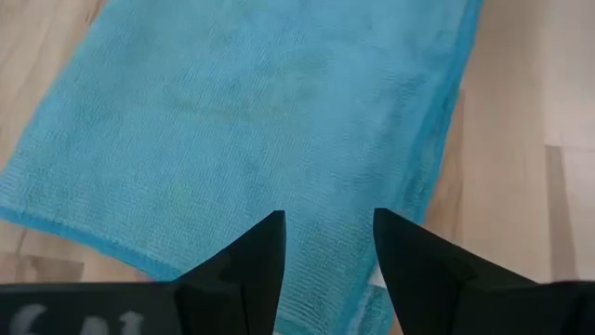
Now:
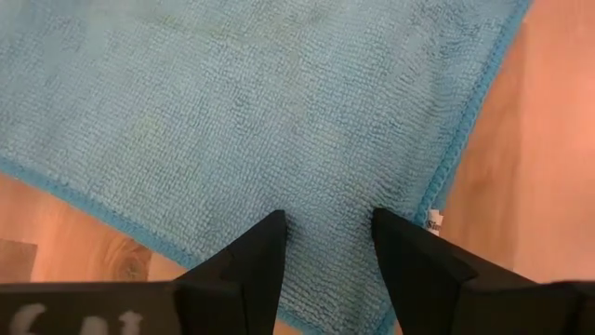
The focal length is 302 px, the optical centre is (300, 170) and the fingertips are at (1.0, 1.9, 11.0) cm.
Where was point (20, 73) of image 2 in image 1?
[75, 157]
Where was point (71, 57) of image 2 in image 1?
[112, 141]
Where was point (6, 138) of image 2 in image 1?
[67, 209]
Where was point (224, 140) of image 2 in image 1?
[240, 196]
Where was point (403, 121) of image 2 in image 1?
[377, 172]
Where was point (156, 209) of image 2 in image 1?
[190, 256]
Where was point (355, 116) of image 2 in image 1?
[341, 171]
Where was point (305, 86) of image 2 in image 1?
[300, 150]
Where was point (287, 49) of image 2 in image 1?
[284, 122]
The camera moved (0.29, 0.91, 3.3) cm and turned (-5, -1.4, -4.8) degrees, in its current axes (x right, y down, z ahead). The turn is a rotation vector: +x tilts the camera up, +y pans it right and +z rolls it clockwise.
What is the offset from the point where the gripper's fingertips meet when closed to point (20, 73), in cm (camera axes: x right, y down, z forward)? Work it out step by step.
In image 1: (75, 157)
Lens distortion: small
Without the rotation = (75, 157) rotated by (5, 1.4, 4.8) degrees = (87, 113)
Parallax in x = 87 - 20 = 67 px
Pixels from centre = 87 - 300 = -213 px
Depth = (focal length * move right - pixels from centre * move ahead) / parallax = (302 * 0.29 - (-213) * 3.3) / 67 = (87.58 - (-702.9)) / 67 = 790.48 / 67 = 11.8 cm
Right of the camera ~ -11.1 cm
Down from the camera ~ -3.9 cm
From the fingertips = (right, down, depth) - fingertips = (-11.1, -3.9, 11.8) - (1.0, 1.9, 11.0) = (-12.1, -5.8, 0.8) cm
Would the fingertips close on that exact spot? no
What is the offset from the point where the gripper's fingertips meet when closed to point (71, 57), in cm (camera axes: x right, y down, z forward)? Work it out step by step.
In image 1: (112, 141)
Lens distortion: small
Without the rotation = (112, 141) rotated by (5, 1.4, 4.8) degrees = (124, 99)
Parallax in x = 124 - 71 = 53 px
Pixels from centre = 124 - 300 = -176 px
Depth = (focal length * move right - pixels from centre * move ahead) / parallax = (302 * 0.29 - (-176) * 3.3) / 53 = (87.58 - (-580.8)) / 53 = 668.38 / 53 = 12.6 cm
Right of the camera ~ -9.7 cm
Down from the camera ~ -4.8 cm
From the fingertips = (right, down, depth) - fingertips = (-9.7, -4.8, 12.6) - (1.0, 1.9, 11.0) = (-10.7, -6.7, 1.6) cm
Would the fingertips close on that exact spot? no
